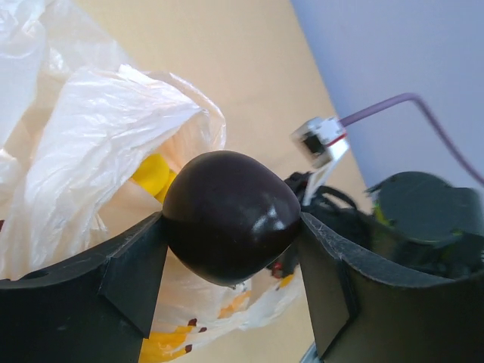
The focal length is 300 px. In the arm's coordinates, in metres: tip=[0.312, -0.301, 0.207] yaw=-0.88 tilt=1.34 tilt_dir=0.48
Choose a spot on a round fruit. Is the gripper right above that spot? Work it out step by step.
Round fruit: pixel (231, 215)
Going straight down, the gripper lands at: (232, 217)
Offset right in the picture: about -0.019 m
Offset up in the picture: about -0.007 m
Picture right, in the arm's axes = (cos(yaw), sin(yaw)) = (cos(-0.88), sin(-0.88)) = (0.637, -0.771)
Picture up, in the arm's axes = (-sin(yaw), cos(yaw)) = (0.771, 0.637)
Move = offset right * picture right + offset up * picture up = -0.019 * (0.637, -0.771) + (-0.007) * (0.771, 0.637) = (-0.017, 0.010) m
Goal = tip + move = (0.312, -0.301) + (-0.017, 0.010) = (0.295, -0.291) m
Length of the move = sqrt((-0.017)^2 + 0.010^2) = 0.01972 m
Lined up (within 0.02 m)? 0.01972 < 0.02, so yes
